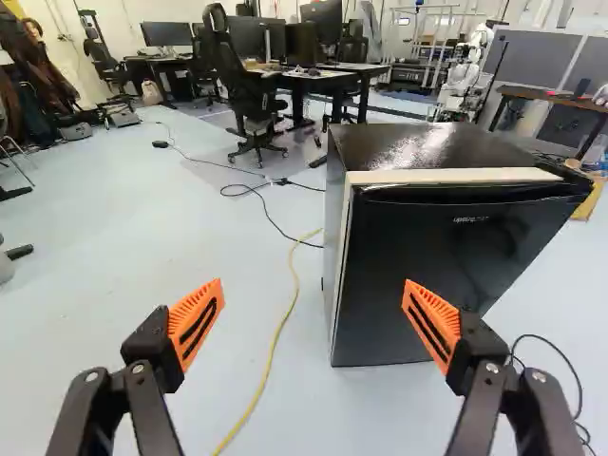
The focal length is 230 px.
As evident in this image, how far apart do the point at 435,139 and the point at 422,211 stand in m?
0.299

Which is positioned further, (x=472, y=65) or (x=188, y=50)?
(x=188, y=50)

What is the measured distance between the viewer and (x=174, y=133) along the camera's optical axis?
126.41 inches

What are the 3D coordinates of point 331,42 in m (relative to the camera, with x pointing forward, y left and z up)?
(2.061, -0.166, 1.789)

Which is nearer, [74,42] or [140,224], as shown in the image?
[140,224]

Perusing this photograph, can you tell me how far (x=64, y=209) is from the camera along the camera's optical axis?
177.1 cm

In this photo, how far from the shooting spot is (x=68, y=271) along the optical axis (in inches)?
50.10

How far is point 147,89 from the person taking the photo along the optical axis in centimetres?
457.3

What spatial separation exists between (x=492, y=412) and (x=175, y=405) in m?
1.036

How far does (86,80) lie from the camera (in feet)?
13.651

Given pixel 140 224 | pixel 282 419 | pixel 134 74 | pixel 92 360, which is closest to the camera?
pixel 282 419

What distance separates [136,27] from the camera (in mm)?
3959

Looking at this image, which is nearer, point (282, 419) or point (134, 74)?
point (282, 419)

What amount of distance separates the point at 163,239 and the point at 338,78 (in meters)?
1.644

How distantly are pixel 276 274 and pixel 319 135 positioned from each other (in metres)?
2.515

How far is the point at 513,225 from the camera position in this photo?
17.90 inches

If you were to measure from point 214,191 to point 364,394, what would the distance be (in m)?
1.823

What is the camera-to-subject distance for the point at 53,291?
3.815 feet

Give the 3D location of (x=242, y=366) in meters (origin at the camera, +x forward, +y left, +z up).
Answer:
(0.889, 0.276, -0.508)

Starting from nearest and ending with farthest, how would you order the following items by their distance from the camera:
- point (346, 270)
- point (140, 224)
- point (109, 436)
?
1. point (109, 436)
2. point (346, 270)
3. point (140, 224)

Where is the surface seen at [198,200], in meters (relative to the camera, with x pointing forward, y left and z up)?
(1.844, 0.934, 0.292)

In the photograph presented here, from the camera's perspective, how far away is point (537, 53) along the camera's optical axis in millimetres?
2257

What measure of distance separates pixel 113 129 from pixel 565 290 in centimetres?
538.4
